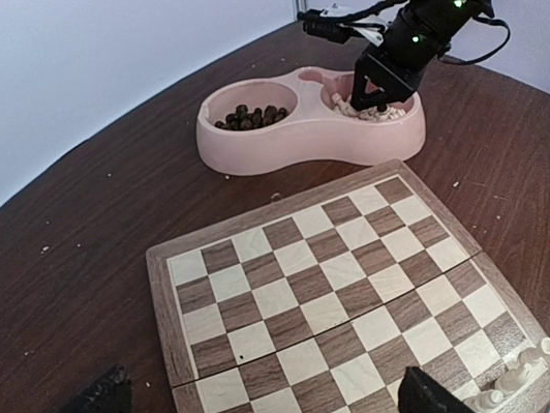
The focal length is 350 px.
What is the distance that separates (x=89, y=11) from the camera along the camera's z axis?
458mm

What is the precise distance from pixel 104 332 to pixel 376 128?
358 mm

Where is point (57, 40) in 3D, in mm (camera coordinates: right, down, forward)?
(-346, -267, 439)

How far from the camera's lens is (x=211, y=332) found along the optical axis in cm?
25.9

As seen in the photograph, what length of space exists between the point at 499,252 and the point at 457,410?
11.77 inches

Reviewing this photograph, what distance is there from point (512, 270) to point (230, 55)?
0.64 m

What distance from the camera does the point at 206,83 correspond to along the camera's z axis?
0.60 m

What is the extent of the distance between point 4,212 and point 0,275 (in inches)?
5.35

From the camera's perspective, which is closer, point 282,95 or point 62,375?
point 62,375

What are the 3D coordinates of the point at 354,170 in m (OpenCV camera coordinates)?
(0.093, -0.042, 0.401)

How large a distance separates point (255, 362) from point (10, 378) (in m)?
0.27

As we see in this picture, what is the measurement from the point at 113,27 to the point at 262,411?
0.60 meters

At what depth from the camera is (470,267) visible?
0.27 meters

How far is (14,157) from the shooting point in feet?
1.51

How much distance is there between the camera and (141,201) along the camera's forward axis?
40.6 cm

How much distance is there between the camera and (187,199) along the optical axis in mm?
400

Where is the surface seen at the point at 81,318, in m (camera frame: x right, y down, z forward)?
(-0.196, 0.113, 0.303)

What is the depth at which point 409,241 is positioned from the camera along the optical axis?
0.969 feet

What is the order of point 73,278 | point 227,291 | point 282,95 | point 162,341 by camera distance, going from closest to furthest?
point 162,341
point 227,291
point 73,278
point 282,95

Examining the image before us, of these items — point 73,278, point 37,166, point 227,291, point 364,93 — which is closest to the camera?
point 227,291

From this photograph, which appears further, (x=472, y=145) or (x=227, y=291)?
(x=472, y=145)

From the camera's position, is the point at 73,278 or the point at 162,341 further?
the point at 73,278

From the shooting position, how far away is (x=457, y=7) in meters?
0.24
